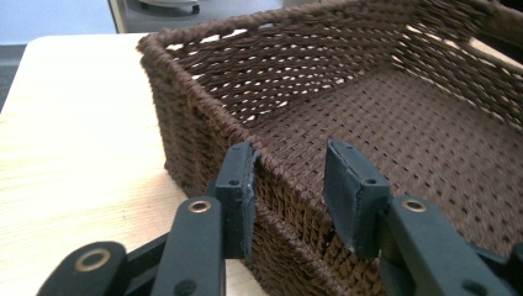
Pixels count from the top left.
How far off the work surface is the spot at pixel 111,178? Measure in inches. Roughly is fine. 0
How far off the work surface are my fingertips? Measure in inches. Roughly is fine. 5
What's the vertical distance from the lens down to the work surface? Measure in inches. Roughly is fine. 8
